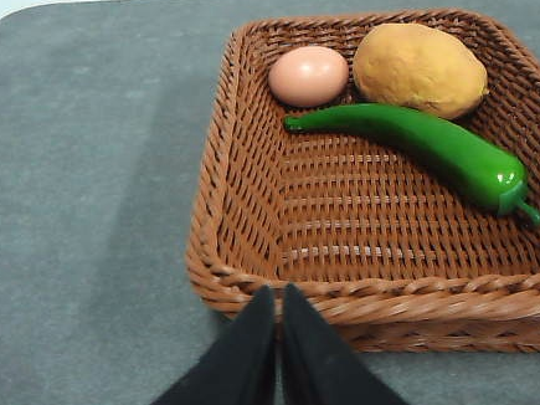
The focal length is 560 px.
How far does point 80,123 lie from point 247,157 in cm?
18.9

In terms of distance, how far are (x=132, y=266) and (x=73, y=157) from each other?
0.423 ft

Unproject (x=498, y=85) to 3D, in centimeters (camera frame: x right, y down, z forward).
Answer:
(14.6, -7.5, 35.6)

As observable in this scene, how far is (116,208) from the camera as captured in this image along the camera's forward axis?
1.126ft

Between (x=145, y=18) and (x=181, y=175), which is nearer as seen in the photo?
(x=181, y=175)

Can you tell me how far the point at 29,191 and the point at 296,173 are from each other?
0.558ft

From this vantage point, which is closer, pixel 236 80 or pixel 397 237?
pixel 397 237

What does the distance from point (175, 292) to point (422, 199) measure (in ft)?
0.477

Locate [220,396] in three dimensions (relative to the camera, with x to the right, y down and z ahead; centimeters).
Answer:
(-0.7, 2.7, 8.1)

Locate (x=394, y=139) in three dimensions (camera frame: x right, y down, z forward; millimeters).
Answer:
(77, -39, 346)

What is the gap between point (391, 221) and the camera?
30.7 cm

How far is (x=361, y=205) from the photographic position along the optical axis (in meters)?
0.319

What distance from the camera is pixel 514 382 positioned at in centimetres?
23.7

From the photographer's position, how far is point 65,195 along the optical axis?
35.7cm

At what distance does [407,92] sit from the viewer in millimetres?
356

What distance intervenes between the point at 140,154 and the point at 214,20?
0.914ft

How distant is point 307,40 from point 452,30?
0.106m

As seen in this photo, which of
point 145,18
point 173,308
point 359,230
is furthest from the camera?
point 145,18

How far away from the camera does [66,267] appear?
0.997 ft

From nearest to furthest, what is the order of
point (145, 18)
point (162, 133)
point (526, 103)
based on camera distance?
point (526, 103) < point (162, 133) < point (145, 18)

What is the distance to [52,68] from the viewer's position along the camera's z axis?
51.9 centimetres

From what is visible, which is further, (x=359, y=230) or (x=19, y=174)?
(x=19, y=174)

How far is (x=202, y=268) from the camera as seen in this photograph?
0.211 metres
